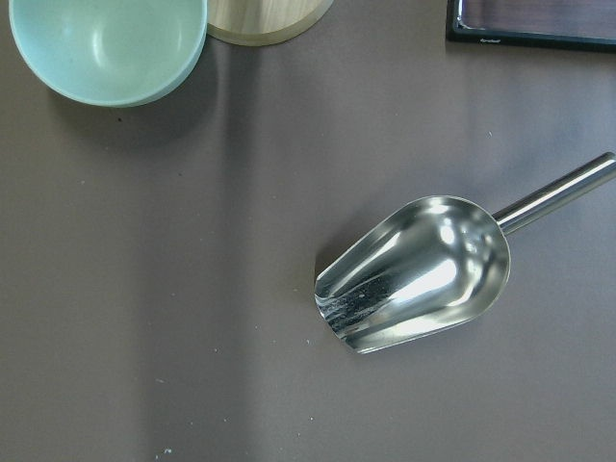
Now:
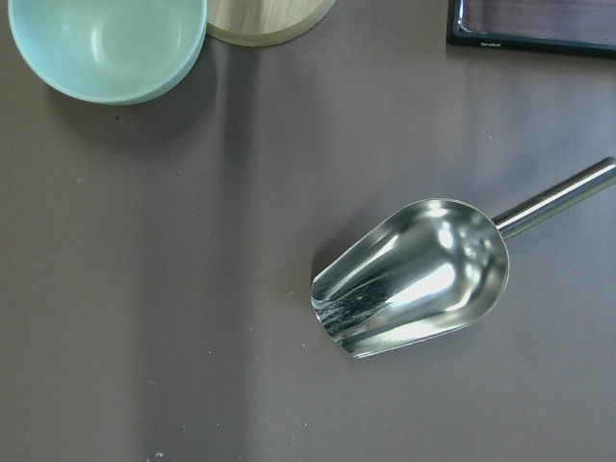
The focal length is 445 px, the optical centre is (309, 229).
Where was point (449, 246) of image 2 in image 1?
[451, 242]
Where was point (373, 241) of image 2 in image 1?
[375, 238]
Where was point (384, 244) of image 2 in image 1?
[386, 242]
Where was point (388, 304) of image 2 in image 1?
[391, 300]
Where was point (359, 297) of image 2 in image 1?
[362, 294]
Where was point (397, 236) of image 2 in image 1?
[399, 233]
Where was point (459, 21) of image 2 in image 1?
[458, 18]
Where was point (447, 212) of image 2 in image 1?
[448, 208]
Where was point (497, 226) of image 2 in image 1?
[497, 222]
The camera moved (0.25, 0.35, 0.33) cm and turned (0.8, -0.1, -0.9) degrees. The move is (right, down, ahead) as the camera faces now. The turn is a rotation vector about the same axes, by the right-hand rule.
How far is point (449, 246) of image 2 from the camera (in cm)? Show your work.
In image 1: (451, 242)
Lens distortion: small
Without the rotation = (451, 242) rotated by (-0.8, 0.1, 0.9) degrees = (452, 250)
Parallax in y = 250 - 246 = 4 px, too small to triangulate
Estimated depth ≈ 33.0 cm
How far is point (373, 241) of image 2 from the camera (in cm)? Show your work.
In image 1: (375, 238)
Lens distortion: small
Without the rotation = (375, 238) rotated by (-0.8, 0.1, 0.9) degrees = (376, 245)
Parallax in y = 245 - 241 = 4 px, too small to triangulate
Estimated depth ≈ 32.7 cm
